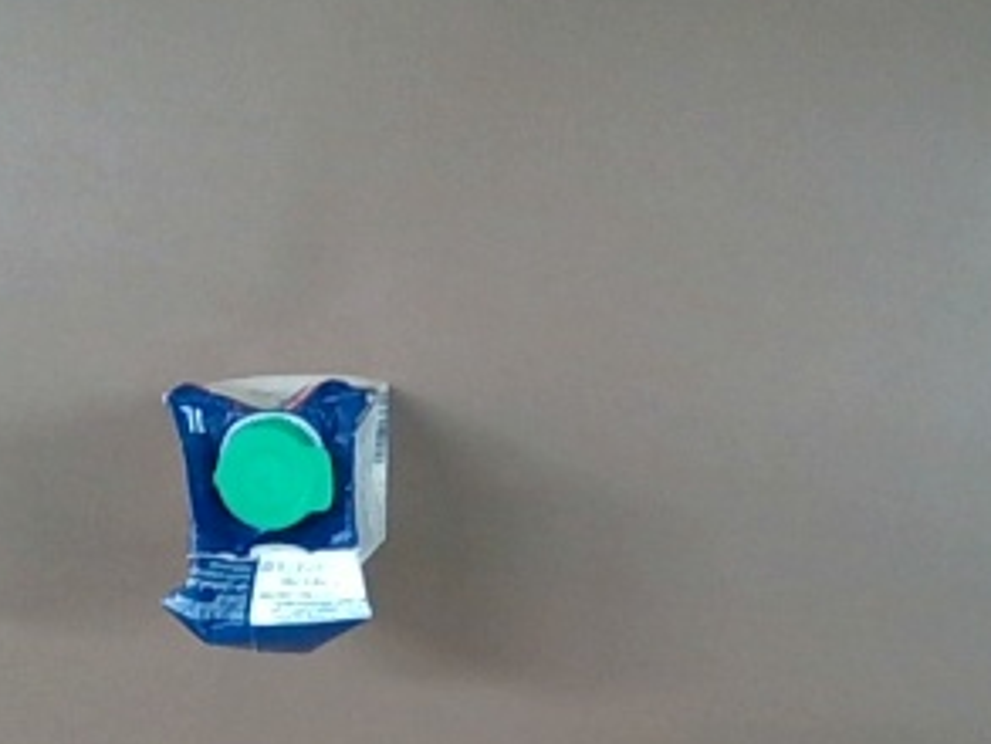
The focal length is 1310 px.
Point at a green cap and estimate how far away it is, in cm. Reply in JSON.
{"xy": [268, 475], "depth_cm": 38.1}
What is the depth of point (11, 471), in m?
0.580
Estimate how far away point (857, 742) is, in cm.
58.5
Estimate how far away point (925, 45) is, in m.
0.547
